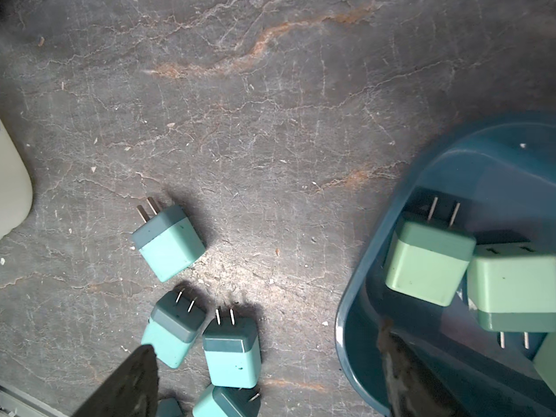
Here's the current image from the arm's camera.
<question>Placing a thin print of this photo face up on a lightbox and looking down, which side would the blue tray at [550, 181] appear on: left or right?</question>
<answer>right</answer>
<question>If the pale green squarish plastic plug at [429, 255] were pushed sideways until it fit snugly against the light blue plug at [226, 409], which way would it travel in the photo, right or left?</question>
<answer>left</answer>
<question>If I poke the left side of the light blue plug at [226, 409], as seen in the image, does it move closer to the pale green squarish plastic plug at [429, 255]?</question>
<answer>yes</answer>
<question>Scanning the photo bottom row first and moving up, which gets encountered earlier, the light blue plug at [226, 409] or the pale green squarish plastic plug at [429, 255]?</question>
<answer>the light blue plug</answer>
